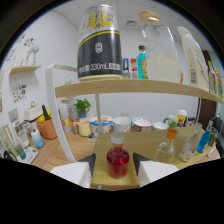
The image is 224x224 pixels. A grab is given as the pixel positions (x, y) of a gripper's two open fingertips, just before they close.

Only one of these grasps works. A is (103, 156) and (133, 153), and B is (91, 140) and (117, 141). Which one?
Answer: A

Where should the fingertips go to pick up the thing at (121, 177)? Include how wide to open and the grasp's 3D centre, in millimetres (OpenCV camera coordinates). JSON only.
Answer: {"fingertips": [[100, 157], [135, 146]], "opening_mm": 57, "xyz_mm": [10, 58, 119]}

